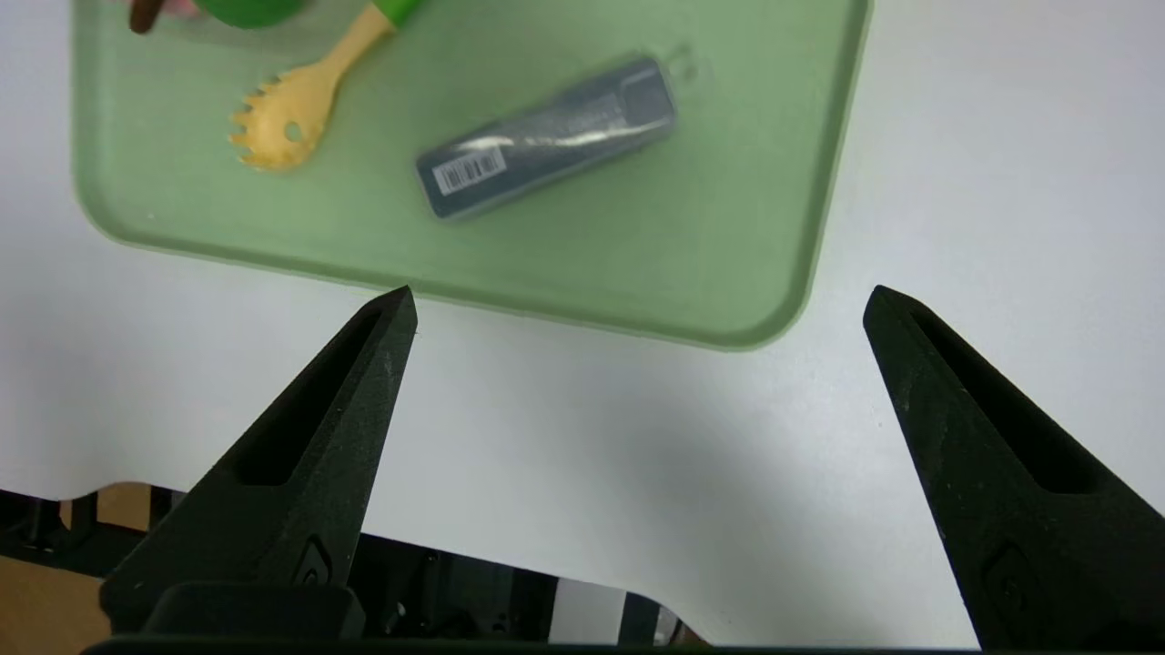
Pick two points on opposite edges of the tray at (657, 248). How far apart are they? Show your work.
Actual size ≈ 39.0 cm
Edges: (75, 174), (832, 174)
Size in pixels = 832 - 75 = 757 px
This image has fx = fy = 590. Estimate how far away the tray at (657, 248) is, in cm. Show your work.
Distance = focal length × actual size / size in pixels = 590 × 39.0 / 757 = 30.4 cm
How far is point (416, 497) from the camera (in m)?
0.326
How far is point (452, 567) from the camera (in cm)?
45.4
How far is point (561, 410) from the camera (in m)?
0.307
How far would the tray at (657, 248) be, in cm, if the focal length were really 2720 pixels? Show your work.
Distance = focal length × actual size / size in pixels = 2720 × 39.0 / 757 = 140.1 cm
